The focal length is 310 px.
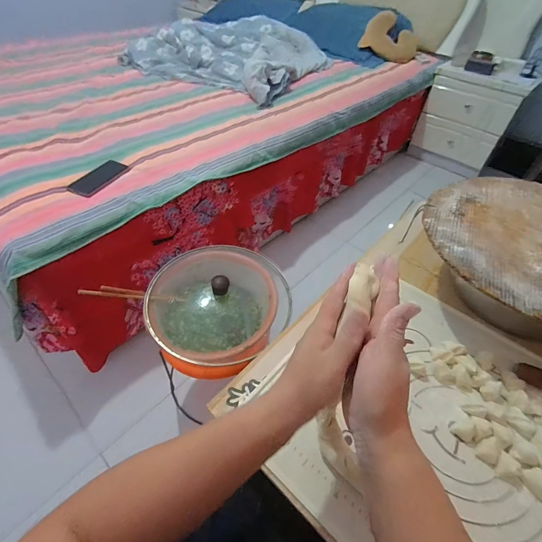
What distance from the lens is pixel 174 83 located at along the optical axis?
135.3 cm

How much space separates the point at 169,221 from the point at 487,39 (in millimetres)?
2072

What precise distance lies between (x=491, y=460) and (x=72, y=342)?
3.064 feet

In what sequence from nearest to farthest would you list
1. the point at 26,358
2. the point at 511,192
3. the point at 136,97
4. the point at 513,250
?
the point at 513,250
the point at 511,192
the point at 26,358
the point at 136,97

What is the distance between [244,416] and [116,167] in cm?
89.0

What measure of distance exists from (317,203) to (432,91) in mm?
1014

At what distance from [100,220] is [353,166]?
120.9 centimetres

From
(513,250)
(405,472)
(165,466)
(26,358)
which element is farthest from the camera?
(26,358)

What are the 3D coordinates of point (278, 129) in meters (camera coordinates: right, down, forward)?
(0.026, -0.513, 1.115)

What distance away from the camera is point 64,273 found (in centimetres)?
74.8

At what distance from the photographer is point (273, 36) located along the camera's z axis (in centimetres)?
162.1

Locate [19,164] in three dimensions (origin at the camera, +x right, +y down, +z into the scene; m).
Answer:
(-0.701, -0.297, 0.862)

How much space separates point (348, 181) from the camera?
1.580 m

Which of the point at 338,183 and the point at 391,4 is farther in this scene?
the point at 391,4

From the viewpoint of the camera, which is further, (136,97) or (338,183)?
(338,183)

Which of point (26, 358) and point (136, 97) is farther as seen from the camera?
point (136, 97)

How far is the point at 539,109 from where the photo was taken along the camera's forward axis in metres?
1.702

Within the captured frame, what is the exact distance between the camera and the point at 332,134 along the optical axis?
1.309 metres

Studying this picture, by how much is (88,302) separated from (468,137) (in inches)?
78.53

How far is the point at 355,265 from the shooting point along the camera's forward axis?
308 mm

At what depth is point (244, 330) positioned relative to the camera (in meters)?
0.721

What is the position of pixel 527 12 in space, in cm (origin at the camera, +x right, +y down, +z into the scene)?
(132.0, -132.6, 158.5)

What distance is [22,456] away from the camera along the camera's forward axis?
43.93 inches
